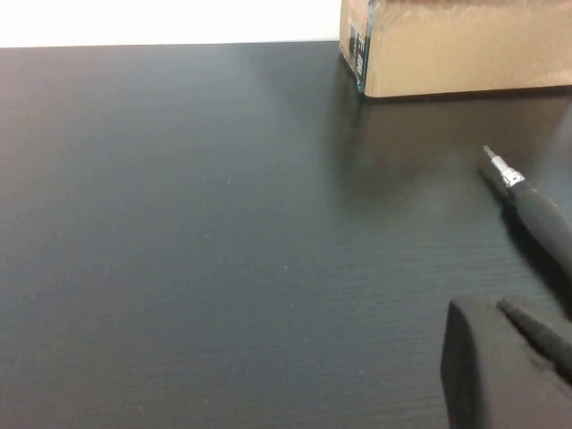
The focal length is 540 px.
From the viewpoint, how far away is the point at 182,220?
0.340 metres

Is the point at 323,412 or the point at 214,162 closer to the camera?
the point at 323,412

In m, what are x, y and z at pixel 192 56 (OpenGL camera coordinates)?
(-0.087, 0.164, -0.526)

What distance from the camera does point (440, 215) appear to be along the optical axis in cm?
35.1

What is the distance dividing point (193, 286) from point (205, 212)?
0.065m

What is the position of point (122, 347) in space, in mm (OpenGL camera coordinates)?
(-78, -59, -266)

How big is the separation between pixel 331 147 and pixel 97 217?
17.6cm

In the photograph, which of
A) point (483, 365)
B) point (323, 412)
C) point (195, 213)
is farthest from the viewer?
point (195, 213)

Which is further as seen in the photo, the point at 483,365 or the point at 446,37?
the point at 446,37

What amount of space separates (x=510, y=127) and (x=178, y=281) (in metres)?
0.300

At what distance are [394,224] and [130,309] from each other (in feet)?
0.547

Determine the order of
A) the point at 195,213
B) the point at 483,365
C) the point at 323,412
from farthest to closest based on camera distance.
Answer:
the point at 195,213, the point at 323,412, the point at 483,365

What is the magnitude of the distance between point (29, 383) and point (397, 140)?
0.985 feet

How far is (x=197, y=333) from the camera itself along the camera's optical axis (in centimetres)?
27.4

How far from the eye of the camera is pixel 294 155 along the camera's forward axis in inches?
15.77

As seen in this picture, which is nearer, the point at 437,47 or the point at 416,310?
the point at 416,310

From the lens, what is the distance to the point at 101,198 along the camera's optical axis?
354 mm

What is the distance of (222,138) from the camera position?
41.5 centimetres

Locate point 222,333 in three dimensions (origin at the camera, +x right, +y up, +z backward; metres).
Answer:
(-0.030, -0.054, -0.273)

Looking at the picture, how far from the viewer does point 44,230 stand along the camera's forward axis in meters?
0.329

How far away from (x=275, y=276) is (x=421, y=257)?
0.088 meters

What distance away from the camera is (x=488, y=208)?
1.175 ft

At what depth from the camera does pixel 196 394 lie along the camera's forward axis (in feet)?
0.814
